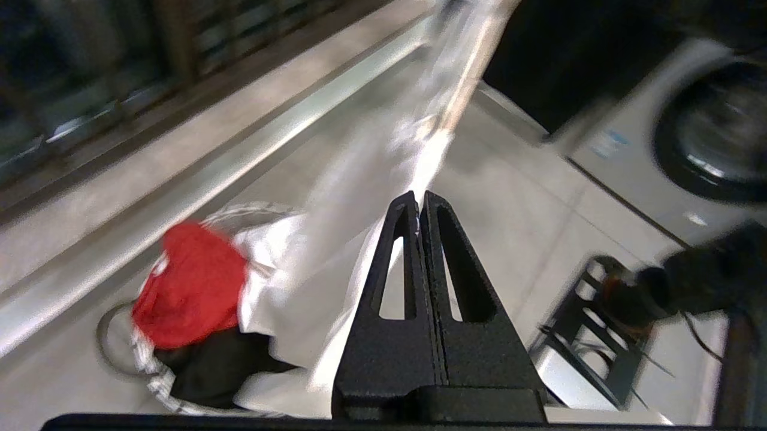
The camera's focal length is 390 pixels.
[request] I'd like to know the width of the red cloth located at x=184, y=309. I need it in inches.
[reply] 5.9
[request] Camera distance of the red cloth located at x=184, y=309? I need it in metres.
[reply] 0.613
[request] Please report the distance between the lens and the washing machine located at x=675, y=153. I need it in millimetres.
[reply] 1193
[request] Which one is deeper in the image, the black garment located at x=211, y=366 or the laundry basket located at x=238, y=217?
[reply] laundry basket
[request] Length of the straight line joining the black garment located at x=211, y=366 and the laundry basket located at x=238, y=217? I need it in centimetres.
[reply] 26.0
